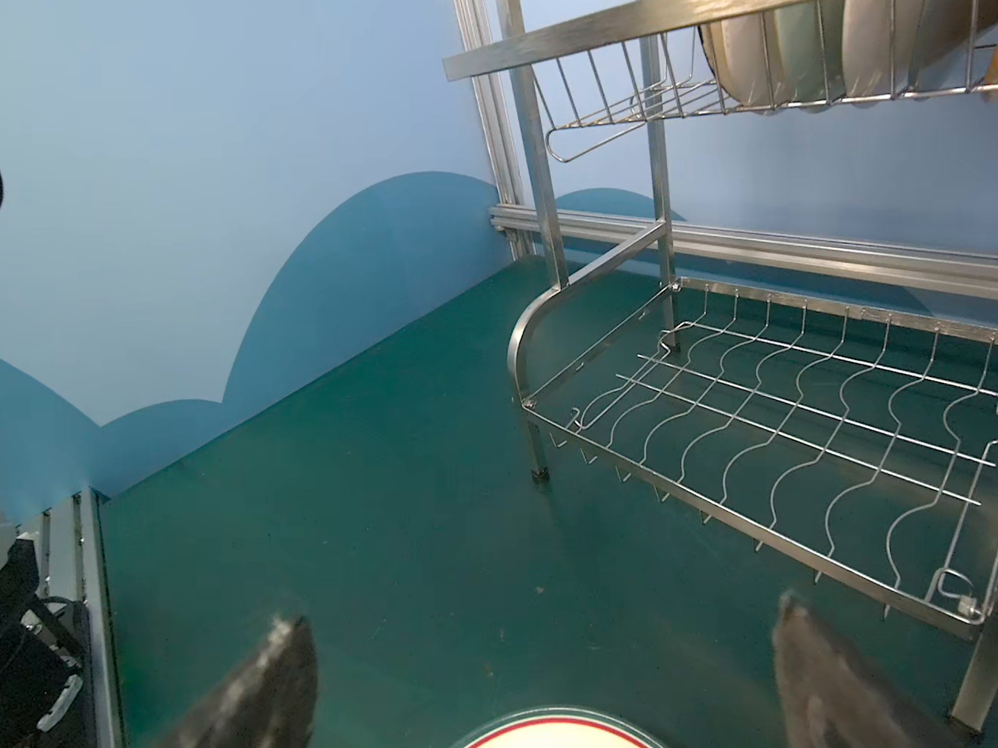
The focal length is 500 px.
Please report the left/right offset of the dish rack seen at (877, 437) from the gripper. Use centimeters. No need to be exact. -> Should be 29 centimeters right.
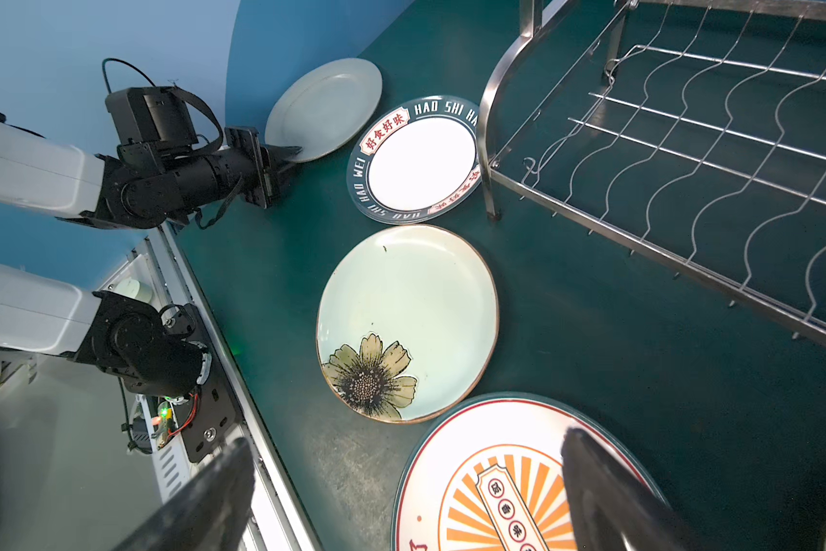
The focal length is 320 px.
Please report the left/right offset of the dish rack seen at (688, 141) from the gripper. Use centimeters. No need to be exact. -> Should be 29 centimeters right.
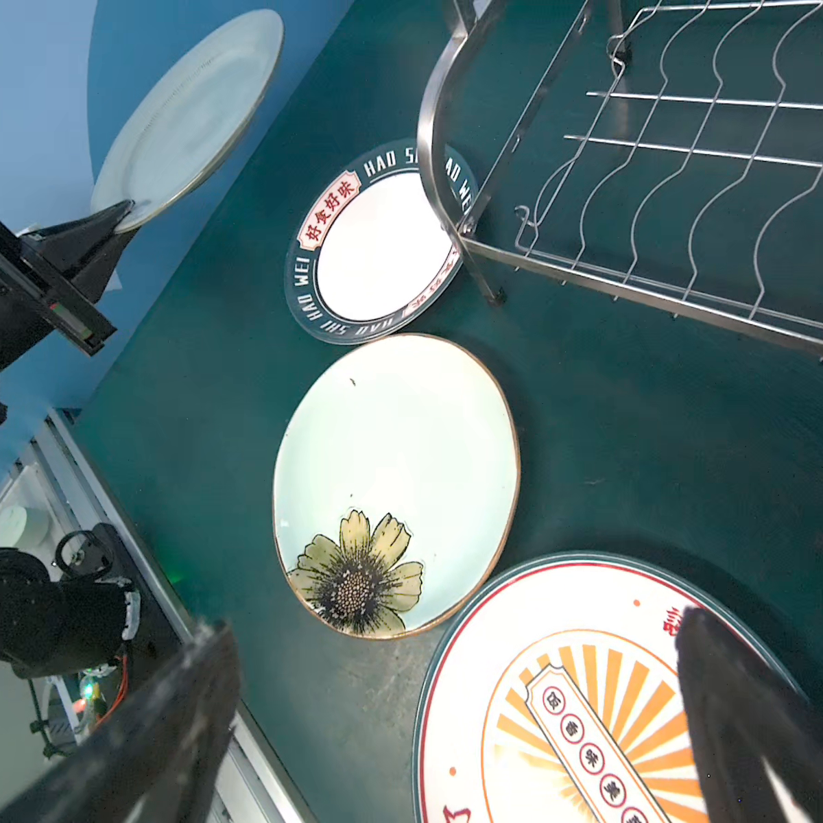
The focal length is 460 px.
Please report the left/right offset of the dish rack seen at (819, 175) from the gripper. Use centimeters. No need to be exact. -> Should be 23 centimeters right.
